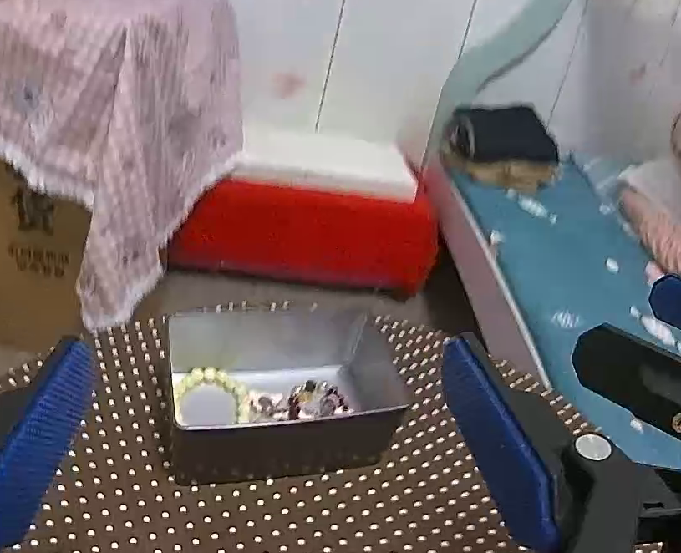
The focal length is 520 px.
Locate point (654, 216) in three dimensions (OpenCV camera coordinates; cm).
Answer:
(95.3, -14.3, 134.7)

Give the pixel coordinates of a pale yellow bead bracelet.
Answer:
[224,385]

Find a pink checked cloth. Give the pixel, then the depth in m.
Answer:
(86, 80), 0.714 m

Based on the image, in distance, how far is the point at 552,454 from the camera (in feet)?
0.268

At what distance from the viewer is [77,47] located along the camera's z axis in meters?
0.695

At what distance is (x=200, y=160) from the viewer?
1.242m

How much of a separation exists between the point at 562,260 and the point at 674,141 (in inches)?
26.18

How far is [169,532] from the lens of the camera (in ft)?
0.907

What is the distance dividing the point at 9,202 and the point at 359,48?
3.609 feet

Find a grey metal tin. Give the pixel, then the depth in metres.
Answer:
(353, 381), 0.397 metres

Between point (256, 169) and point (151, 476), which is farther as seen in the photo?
point (256, 169)

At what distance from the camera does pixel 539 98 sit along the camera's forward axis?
1610 millimetres

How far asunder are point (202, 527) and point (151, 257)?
0.715 m

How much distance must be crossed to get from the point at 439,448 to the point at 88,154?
0.728 m

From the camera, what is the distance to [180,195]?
1139 mm

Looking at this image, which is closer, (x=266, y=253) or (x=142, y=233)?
(x=142, y=233)

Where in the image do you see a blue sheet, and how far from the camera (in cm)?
[562, 264], 119.5 cm

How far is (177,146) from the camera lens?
1.066 m

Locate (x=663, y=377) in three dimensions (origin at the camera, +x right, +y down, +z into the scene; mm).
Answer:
(82, 28, 111)

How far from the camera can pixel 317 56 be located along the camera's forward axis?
1485 mm
